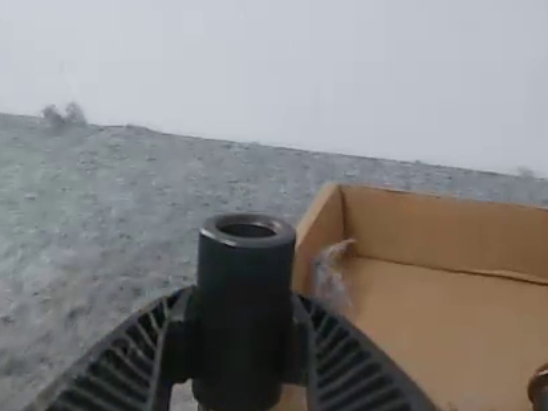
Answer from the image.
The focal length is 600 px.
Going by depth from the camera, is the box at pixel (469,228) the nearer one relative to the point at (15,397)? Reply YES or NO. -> NO
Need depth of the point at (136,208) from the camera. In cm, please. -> 39.4 centimeters
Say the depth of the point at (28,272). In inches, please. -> 13.2 inches
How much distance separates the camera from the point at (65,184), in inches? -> 17.1 inches
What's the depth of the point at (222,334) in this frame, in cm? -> 11.7 centimeters
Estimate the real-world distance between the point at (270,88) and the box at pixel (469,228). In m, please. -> 0.218 meters
